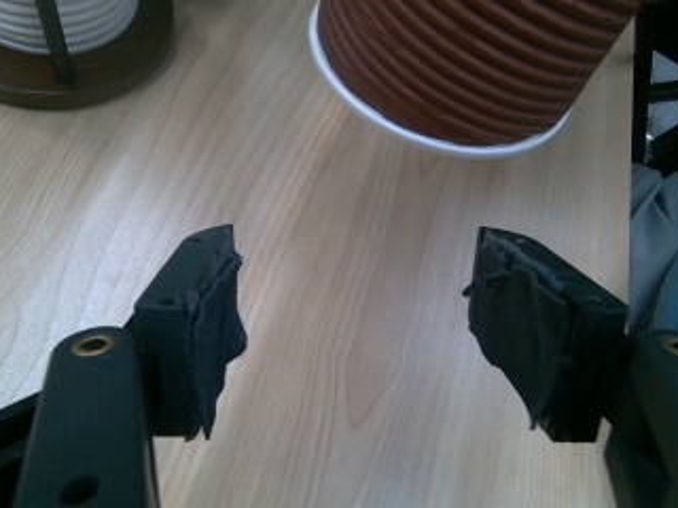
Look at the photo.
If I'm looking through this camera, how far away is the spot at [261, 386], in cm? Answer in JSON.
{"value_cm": 17.4}

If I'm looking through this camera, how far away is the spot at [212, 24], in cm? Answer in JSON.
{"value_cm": 23.2}

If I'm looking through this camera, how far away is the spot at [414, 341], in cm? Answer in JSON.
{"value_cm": 20.2}

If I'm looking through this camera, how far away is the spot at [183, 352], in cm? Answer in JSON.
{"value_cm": 7.0}

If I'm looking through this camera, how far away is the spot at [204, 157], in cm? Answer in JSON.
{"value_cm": 20.2}

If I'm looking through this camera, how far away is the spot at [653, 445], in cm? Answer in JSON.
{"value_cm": 6.7}

